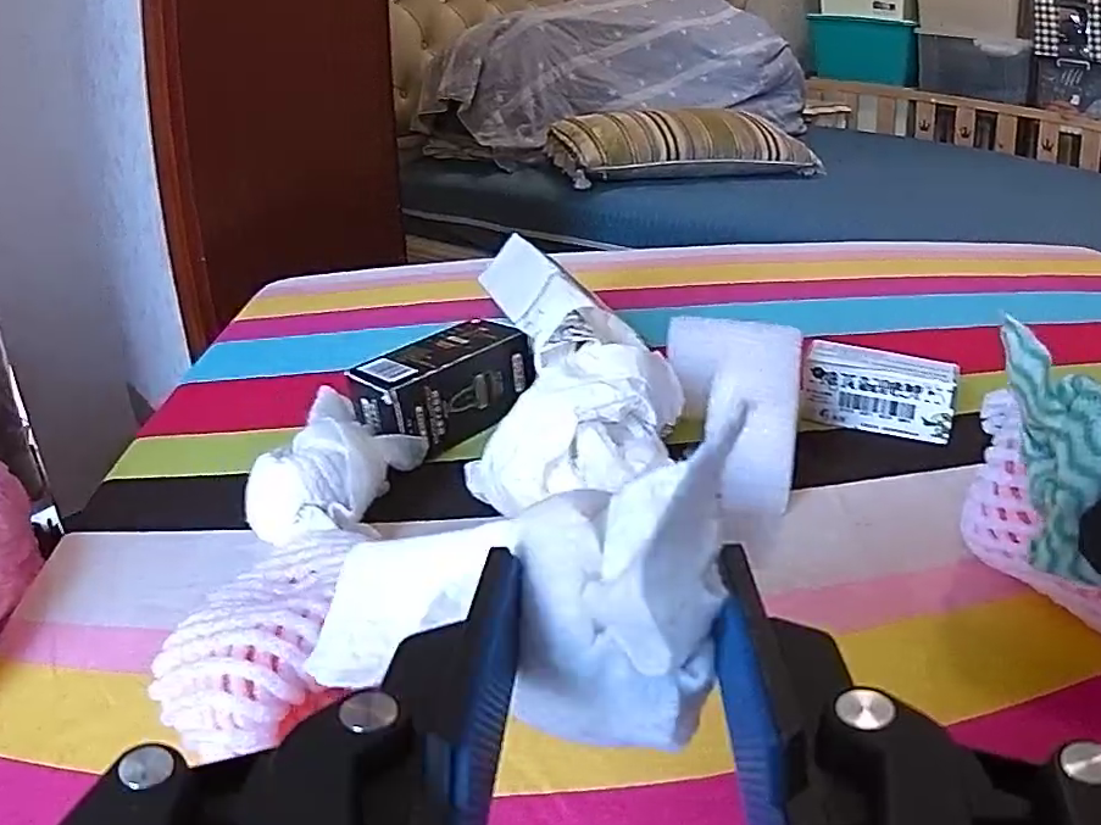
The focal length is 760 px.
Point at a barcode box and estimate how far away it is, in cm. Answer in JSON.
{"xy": [880, 390], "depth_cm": 33.6}
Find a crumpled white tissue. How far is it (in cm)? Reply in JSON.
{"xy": [637, 622], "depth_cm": 10.0}
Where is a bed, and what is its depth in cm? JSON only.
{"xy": [862, 195], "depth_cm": 144.1}
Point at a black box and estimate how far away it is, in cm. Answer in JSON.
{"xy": [441, 384], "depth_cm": 33.1}
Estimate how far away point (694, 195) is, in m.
1.432
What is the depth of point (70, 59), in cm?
104.9
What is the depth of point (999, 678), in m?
0.207
